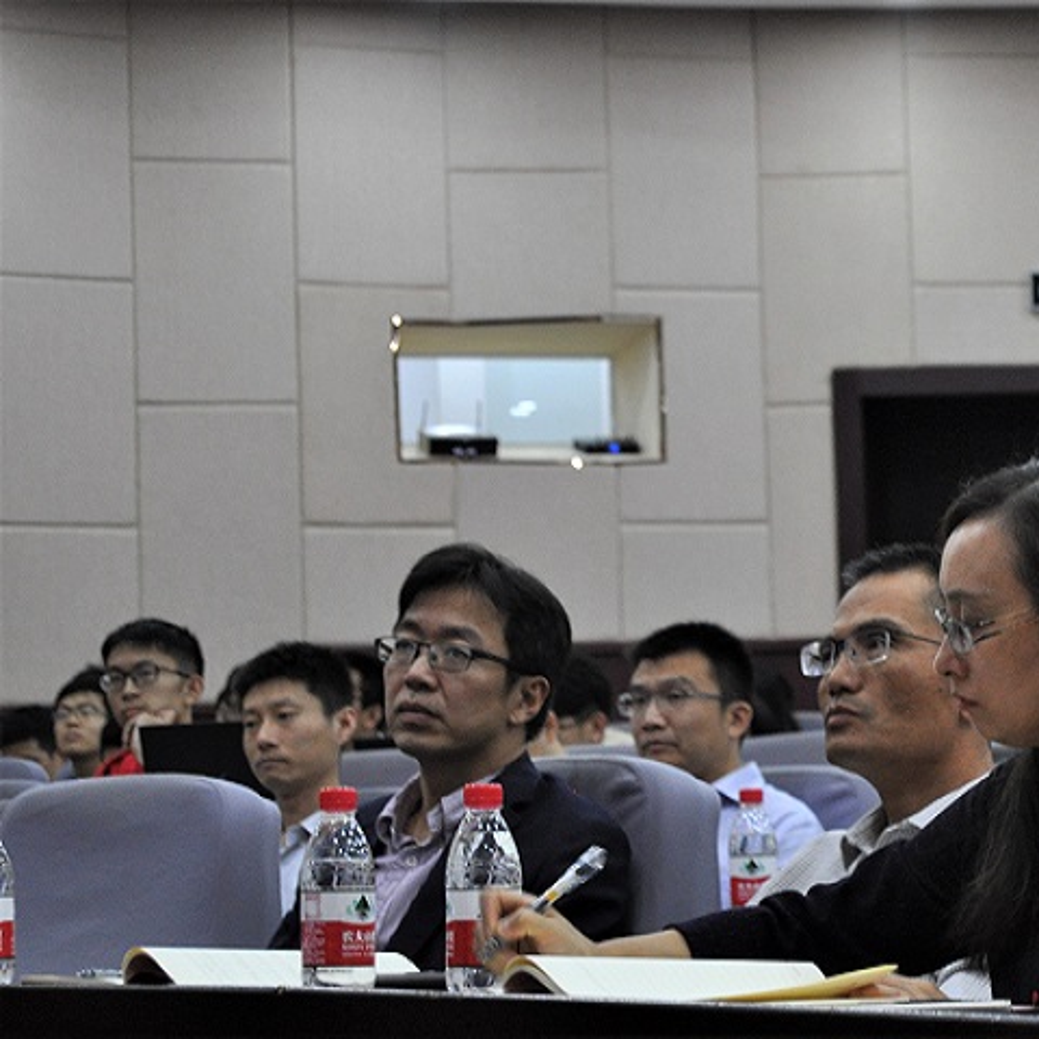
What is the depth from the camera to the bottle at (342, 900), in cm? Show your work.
Edges: (338, 786), (336, 987)
Real size across the line of sight ~ 16.5 cm
Size in the image = sqrt((338 - 336)**2 + (987 - 786)**2) = 201 px
Focal length ~ 3540 px
Distance from the camera = focal length * real size / size in the image = 3540 * 16.5 / 201 = 290.6 cm
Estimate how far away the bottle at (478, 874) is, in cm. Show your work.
Edges: (484, 781), (482, 993)
Real size across the line of sight ~ 17.1 cm
Size in the image = sqrt((484 - 482)**2 + (993 - 781)**2) = 212 px
Distance from the camera = focal length * real size / size in the image = 3540 * 17.1 / 212 = 285.5 cm
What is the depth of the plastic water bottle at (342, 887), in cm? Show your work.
Edges: (337, 787), (337, 988)
Real size across the line of sight ~ 16.5 cm
Size in the image = 988 - 787 = 201 px
Distance from the camera = focal length * real size / size in the image = 3540 * 16.5 / 201 = 290.6 cm
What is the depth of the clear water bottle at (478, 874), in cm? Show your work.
Edges: (484, 781), (482, 993)
Real size across the line of sight ~ 17.1 cm
Size in the image = sqrt((484 - 482)**2 + (993 - 781)**2) = 212 px
Distance from the camera = focal length * real size / size in the image = 3540 * 17.1 / 212 = 285.5 cm
